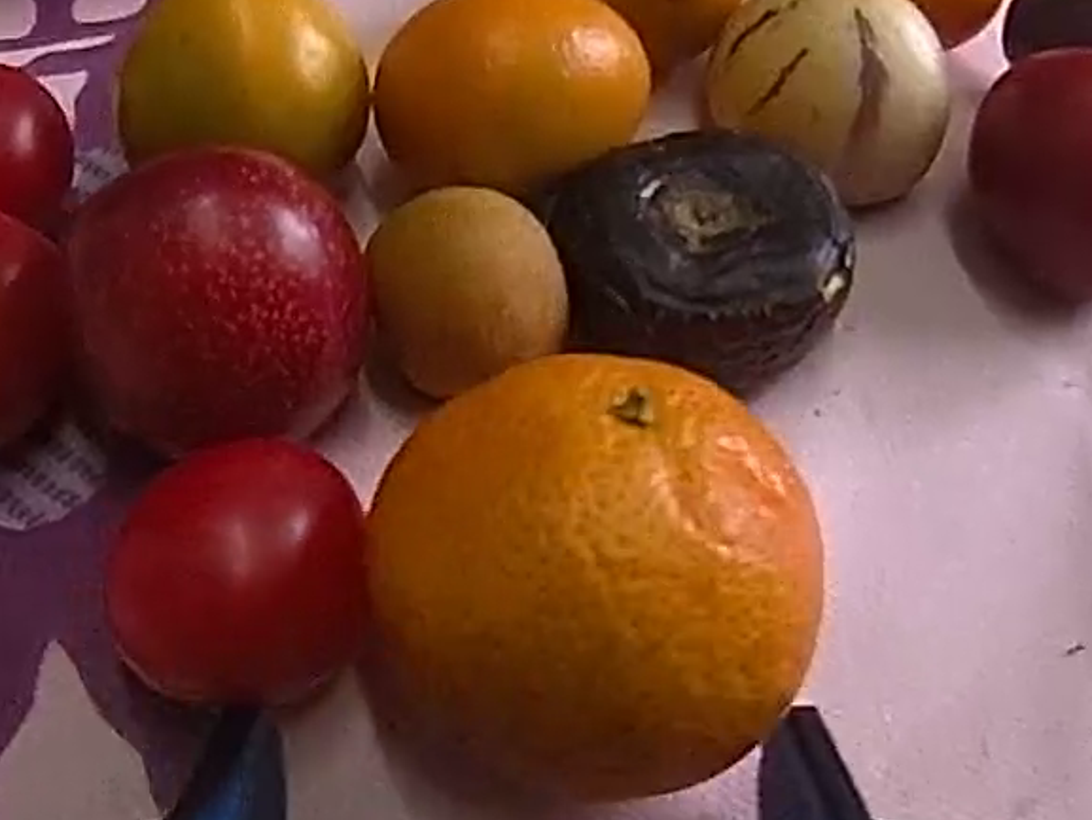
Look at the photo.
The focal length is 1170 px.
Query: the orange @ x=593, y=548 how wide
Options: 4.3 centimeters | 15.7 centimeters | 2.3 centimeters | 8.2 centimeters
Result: 4.3 centimeters
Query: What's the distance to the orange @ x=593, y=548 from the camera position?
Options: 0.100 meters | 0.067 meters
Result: 0.100 meters
